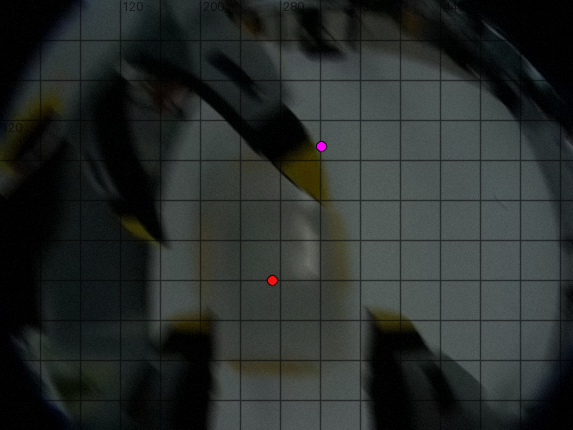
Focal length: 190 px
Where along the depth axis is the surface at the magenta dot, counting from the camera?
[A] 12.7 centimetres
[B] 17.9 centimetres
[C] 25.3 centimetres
C
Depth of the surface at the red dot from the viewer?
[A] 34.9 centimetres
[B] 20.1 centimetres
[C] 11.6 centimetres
B
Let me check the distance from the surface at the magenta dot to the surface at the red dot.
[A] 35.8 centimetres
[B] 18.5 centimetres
B
